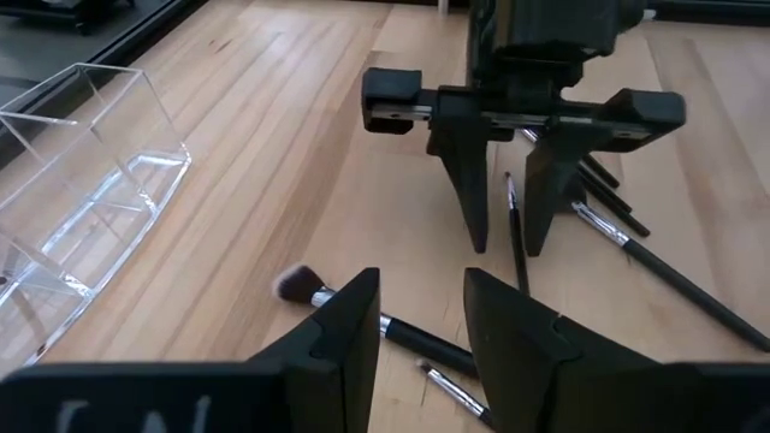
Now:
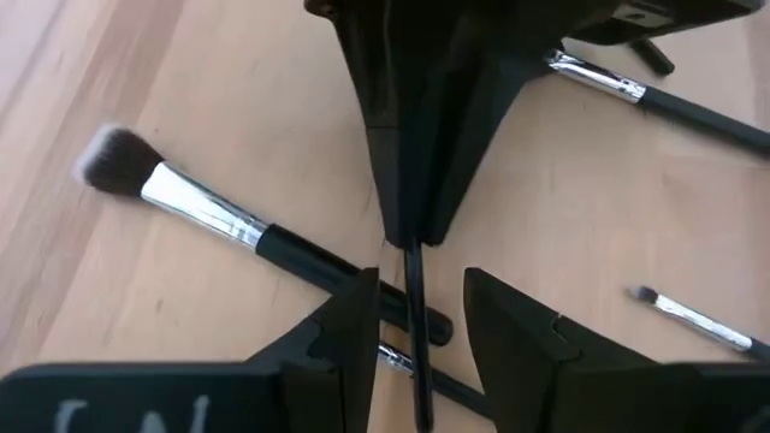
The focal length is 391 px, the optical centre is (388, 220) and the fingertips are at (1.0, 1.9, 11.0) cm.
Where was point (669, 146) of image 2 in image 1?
[649, 281]
